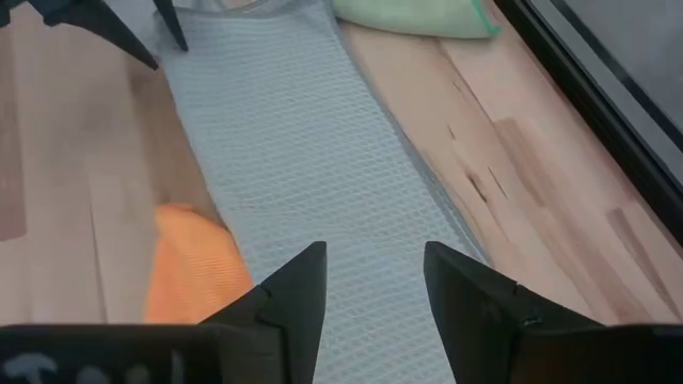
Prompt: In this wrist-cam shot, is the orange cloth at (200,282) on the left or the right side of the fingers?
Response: left

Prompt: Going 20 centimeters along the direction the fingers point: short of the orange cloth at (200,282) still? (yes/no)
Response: No.

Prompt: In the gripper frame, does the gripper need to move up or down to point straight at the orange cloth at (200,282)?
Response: Down.

